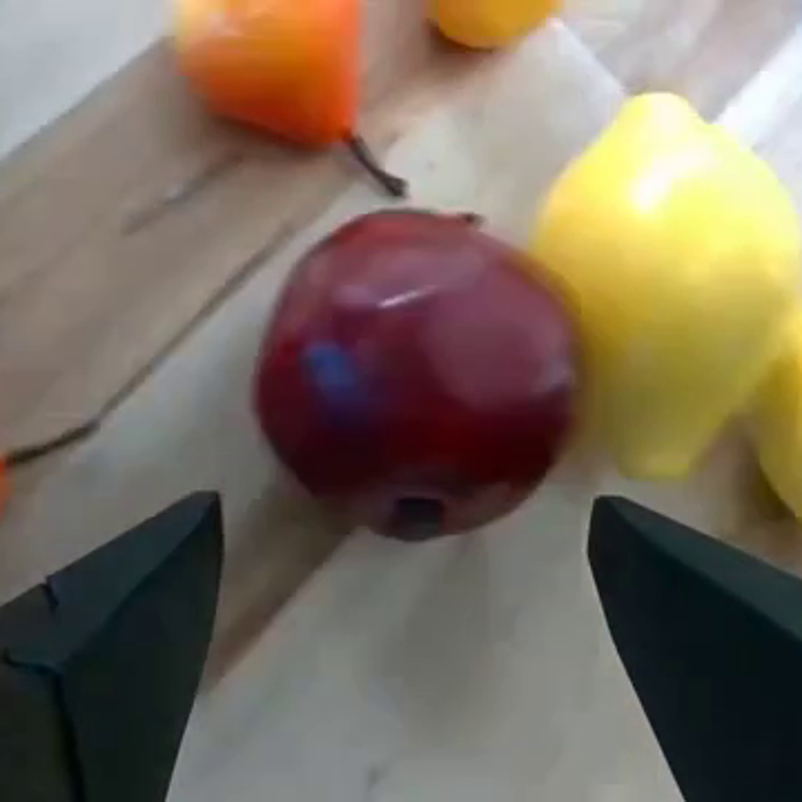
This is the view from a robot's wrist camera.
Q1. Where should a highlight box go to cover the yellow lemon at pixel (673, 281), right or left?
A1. right

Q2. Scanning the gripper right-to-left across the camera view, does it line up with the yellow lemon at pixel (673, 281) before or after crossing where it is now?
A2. before

